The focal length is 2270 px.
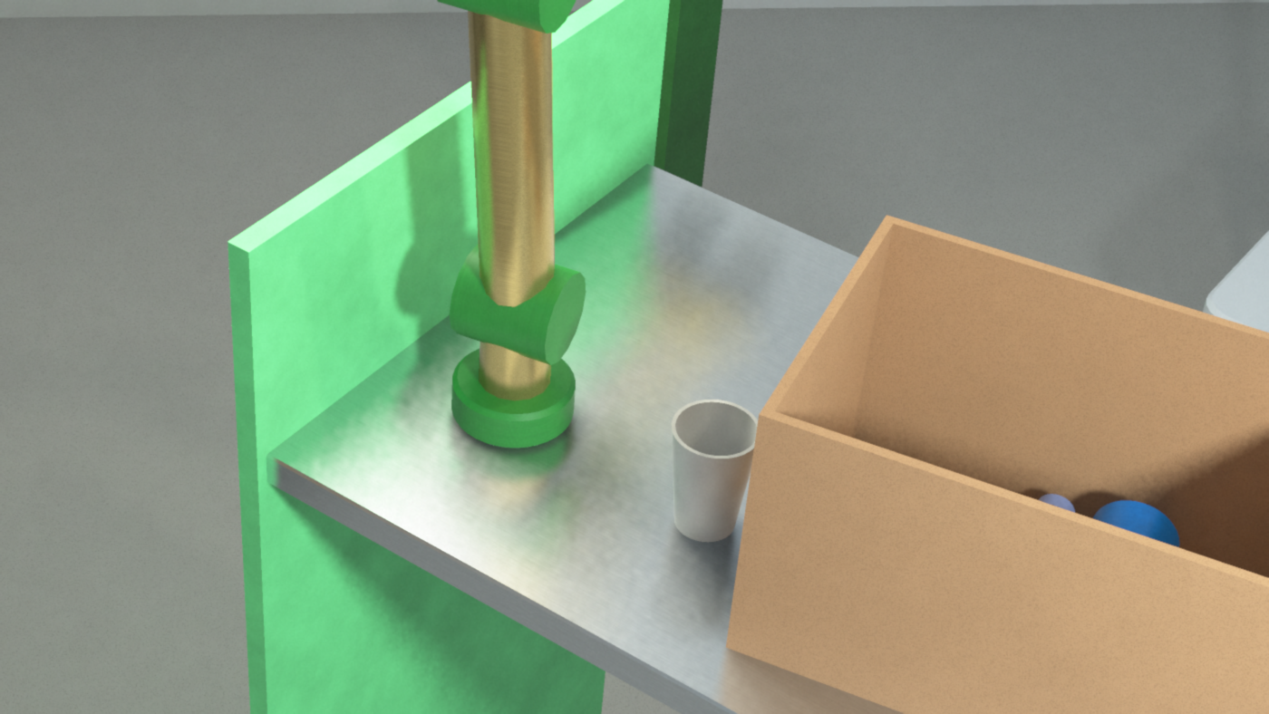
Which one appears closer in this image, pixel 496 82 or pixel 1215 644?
pixel 1215 644

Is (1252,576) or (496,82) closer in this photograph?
(1252,576)

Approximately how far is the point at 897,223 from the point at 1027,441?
0.20m

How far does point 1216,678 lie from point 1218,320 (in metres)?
0.28

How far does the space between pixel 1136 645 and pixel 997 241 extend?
224.2cm

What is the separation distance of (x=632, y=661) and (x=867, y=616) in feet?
0.58

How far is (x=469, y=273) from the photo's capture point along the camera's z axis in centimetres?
172.1

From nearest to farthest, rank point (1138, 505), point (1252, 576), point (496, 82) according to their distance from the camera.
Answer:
1. point (1252, 576)
2. point (496, 82)
3. point (1138, 505)

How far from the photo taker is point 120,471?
308.7 centimetres

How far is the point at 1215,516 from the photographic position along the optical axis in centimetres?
170.1

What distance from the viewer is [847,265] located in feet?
6.57

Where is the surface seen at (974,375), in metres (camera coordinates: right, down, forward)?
(0.258, 0.014, 1.720)

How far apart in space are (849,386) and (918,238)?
0.416 feet

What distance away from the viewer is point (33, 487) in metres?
3.05

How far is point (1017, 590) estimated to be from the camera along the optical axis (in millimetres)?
1484

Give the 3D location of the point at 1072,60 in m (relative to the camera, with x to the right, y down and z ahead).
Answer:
(0.798, -0.540, 4.127)

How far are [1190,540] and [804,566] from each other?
352mm

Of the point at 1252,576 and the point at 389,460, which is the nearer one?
the point at 1252,576

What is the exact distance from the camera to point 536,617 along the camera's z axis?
1.66m

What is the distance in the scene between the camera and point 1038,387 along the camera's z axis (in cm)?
170.2

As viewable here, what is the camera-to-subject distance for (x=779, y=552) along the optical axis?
155.4 cm

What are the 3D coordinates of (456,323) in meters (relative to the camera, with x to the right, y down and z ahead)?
(-0.136, -0.025, 1.736)

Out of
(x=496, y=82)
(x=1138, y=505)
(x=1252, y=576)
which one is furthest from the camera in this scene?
(x=1138, y=505)
